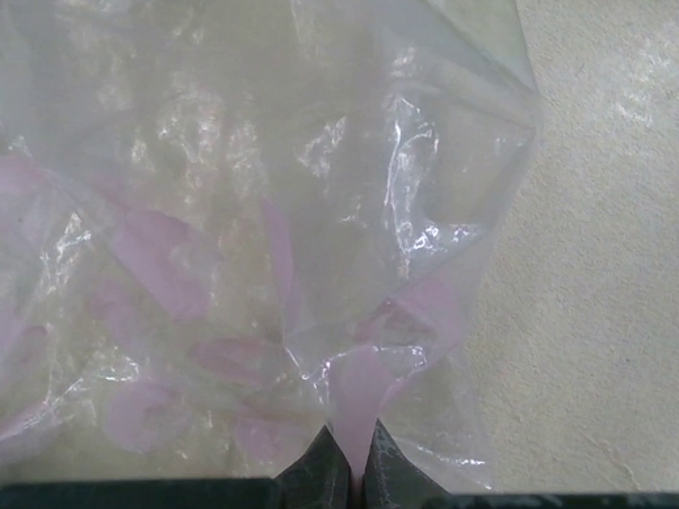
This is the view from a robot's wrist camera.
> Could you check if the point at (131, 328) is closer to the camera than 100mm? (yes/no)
no
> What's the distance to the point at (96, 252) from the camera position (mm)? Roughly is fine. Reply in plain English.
176mm from the camera.
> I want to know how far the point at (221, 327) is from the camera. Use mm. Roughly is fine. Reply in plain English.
The depth is 176mm.
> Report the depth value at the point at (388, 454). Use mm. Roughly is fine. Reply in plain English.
104mm from the camera.
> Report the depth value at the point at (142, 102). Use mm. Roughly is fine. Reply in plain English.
It's about 178mm away.
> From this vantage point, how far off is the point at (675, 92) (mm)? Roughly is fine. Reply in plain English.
About 175mm.
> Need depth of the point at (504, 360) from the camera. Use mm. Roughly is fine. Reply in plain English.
It's roughly 178mm from the lens.
